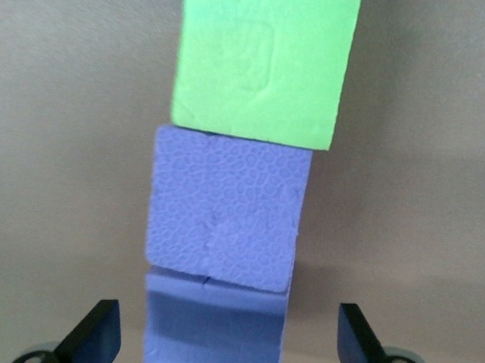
- So is the green block at (270,18) left of the fingers, or right of them?
A) left
B) right
- B
- Measure how far the green block at (270,18) sits above or below the gripper's centerline in the wrist view.
A) down: 0.119 m
B) up: 0.119 m
- B
- In the gripper's own frame, where vertically is the purple block at (227,198) compared with the gripper's line of pointing?
A) down: 0.058 m
B) up: 0.058 m
- B
